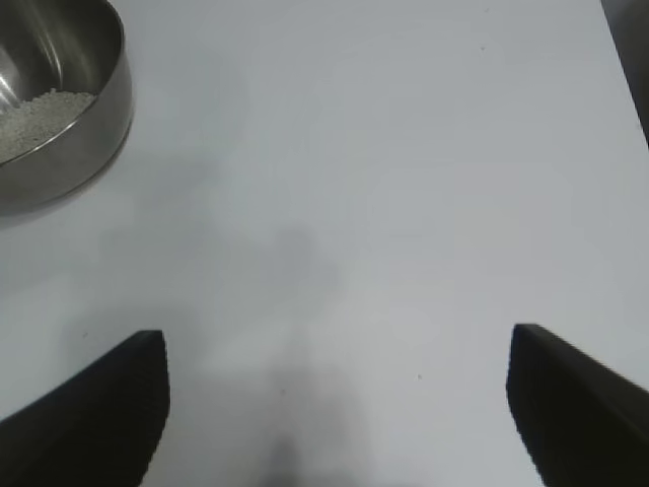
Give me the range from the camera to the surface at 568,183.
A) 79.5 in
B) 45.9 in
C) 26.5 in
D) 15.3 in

D) 15.3 in

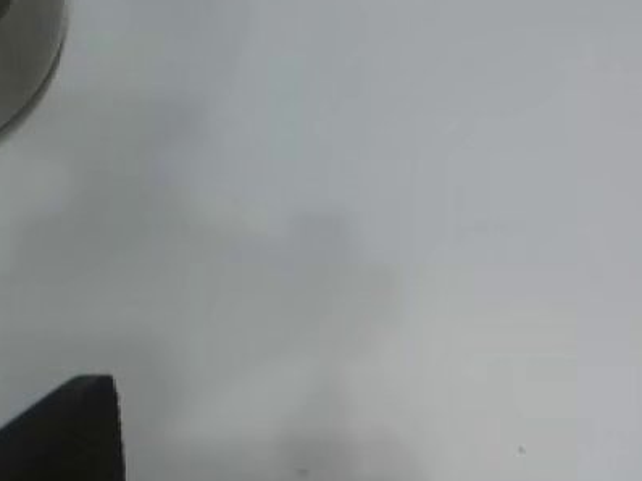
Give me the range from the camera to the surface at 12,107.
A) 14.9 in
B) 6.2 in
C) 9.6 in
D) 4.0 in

A) 14.9 in

